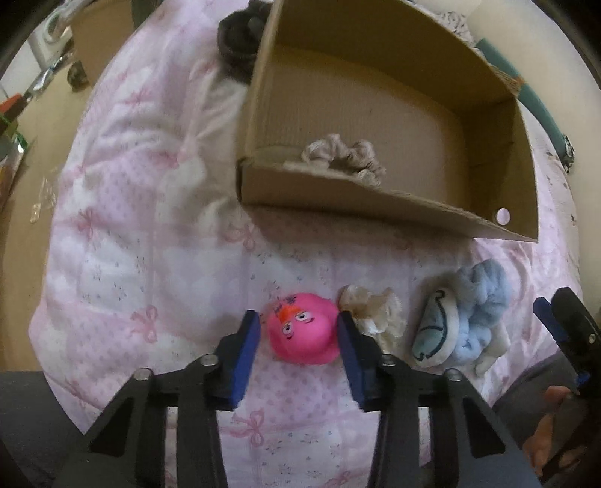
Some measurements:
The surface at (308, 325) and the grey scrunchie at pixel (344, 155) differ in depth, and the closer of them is the surface at (308, 325).
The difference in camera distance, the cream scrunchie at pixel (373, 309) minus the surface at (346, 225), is -0.031 m.
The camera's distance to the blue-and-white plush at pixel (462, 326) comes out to 0.147 m.
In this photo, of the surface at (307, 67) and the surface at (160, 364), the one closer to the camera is the surface at (160, 364).
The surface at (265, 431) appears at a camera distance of 0.112 m.
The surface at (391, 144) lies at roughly 0.194 m from the camera.
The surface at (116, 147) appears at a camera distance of 0.134 m.
